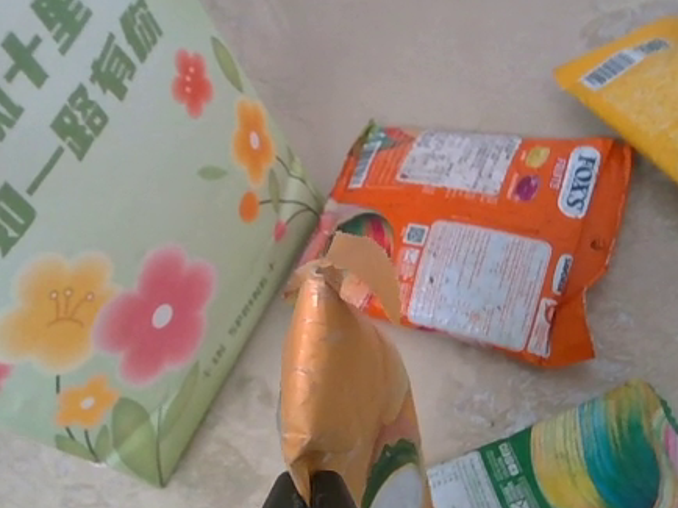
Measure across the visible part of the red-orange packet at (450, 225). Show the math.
Physical span ~ 15.8 cm
Opposite edges: (330, 200), (609, 259)
Apparent span = sqrt((609 - 330)**2 + (259 - 200)**2) = 285 px
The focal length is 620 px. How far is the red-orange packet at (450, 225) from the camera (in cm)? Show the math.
Depth = focal length * physical span / apparent span = 620 * 15.8 / 285 = 34.4 cm
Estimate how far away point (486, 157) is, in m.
0.34
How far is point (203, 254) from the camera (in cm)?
29.7
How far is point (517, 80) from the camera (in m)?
0.39
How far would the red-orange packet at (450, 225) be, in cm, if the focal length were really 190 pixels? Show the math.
Depth = focal length * physical span / apparent span = 190 * 15.8 / 285 = 10.5 cm
